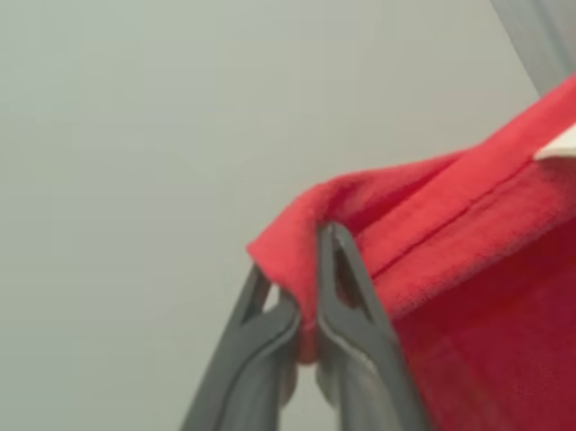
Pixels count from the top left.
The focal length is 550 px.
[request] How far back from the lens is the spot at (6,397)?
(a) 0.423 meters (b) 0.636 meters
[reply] a
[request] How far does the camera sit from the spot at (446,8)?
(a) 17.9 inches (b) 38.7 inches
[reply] a
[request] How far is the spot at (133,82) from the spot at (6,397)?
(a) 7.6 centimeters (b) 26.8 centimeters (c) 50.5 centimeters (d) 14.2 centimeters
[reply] b
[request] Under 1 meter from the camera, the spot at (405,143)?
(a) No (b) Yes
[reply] b
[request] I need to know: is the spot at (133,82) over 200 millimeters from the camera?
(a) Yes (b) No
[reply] a
